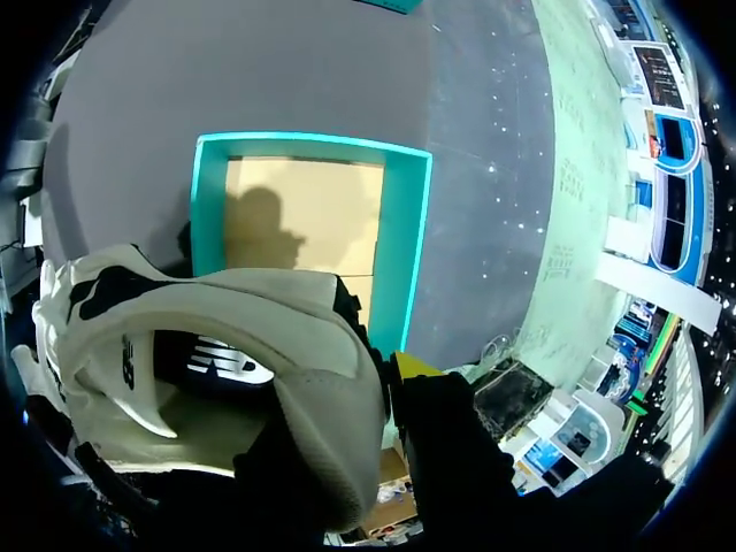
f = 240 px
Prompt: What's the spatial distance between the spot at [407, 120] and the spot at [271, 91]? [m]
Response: 0.260 meters

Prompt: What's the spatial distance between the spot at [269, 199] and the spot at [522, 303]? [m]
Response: 2.133 meters

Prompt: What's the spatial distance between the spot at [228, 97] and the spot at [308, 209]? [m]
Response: 0.261 meters

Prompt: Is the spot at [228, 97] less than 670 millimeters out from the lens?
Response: yes

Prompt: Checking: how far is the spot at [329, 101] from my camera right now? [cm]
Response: 35.5 centimeters

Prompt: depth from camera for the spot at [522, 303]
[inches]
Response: 72.3 inches

